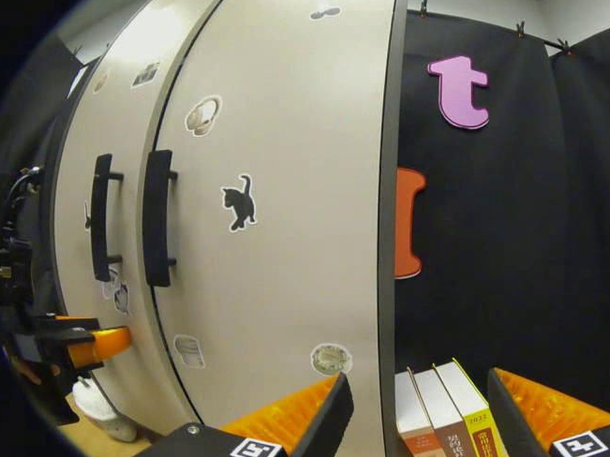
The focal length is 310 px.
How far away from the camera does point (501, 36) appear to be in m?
0.706

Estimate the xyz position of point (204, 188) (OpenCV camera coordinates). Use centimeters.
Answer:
(-11.0, -4.6, 30.6)

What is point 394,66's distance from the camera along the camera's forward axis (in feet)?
0.966

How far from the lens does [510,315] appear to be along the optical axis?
67.9cm

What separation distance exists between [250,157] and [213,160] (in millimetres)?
43

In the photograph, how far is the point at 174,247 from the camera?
0.310 meters

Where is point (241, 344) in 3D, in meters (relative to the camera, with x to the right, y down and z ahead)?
(-0.081, 0.141, 0.311)

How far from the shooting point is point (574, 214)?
0.616 meters

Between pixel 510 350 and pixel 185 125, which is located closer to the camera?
pixel 185 125

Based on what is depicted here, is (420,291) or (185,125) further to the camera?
(420,291)

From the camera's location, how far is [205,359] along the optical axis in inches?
12.60

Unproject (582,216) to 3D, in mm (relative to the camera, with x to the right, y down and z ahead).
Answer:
(781, -46, 588)

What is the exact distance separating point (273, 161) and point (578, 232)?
0.865m

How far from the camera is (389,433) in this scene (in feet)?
0.995

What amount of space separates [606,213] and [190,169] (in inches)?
37.34

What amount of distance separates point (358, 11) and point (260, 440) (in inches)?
18.18

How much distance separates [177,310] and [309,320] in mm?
156

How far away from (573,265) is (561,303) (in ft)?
0.509

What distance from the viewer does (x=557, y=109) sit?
0.662 metres

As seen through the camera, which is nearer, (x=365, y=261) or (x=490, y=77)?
(x=365, y=261)

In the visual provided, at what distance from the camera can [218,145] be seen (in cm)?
30.5
